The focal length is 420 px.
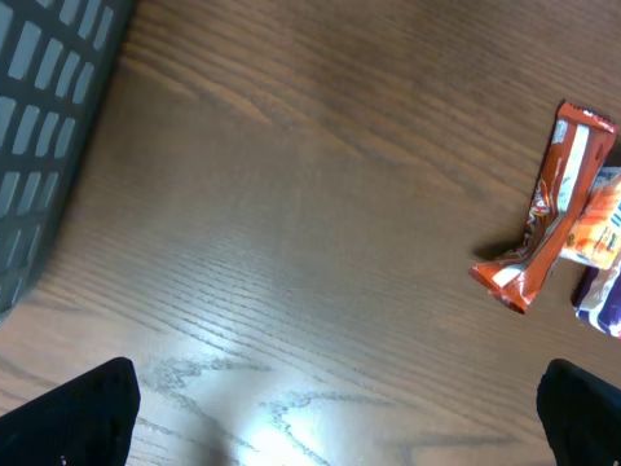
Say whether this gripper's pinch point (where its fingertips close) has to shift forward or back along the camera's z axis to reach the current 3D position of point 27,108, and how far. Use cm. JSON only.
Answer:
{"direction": "forward", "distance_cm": 14.1}

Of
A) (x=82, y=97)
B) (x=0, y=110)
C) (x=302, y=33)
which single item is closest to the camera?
(x=0, y=110)

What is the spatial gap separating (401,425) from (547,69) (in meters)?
0.319

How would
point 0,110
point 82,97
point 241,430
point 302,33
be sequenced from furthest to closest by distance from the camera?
point 241,430
point 302,33
point 82,97
point 0,110

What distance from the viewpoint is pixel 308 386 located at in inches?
13.76

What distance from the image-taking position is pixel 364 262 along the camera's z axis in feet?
1.115

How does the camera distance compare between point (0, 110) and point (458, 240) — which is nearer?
point (0, 110)

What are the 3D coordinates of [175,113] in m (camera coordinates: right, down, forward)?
(-0.103, -0.092, 0.329)

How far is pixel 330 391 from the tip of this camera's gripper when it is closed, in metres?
0.274

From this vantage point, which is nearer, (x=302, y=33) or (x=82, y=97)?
(x=82, y=97)

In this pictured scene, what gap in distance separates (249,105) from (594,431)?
306 millimetres

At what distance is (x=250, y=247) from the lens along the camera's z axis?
0.339 metres

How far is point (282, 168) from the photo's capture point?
1.092 ft

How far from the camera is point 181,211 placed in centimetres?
33.6

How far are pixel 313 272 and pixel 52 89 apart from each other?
211mm

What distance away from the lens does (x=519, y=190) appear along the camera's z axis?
1.099 ft

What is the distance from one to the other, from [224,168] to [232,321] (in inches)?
4.81

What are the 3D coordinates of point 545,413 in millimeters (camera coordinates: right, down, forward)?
(53, 40, 90)

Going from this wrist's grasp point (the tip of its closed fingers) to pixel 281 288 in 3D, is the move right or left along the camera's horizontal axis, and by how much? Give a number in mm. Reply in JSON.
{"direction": "left", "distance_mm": 28}

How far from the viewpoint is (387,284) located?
34.2 cm

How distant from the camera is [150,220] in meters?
0.336

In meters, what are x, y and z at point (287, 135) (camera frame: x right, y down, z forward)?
(-0.017, -0.076, 0.331)

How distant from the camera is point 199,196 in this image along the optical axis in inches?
13.17

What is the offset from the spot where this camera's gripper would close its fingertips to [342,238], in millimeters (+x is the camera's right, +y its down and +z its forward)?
(21, -29, 243)

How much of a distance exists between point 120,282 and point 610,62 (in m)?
0.434

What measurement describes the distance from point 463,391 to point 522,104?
0.245 m

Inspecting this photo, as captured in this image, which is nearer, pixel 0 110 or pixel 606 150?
pixel 0 110
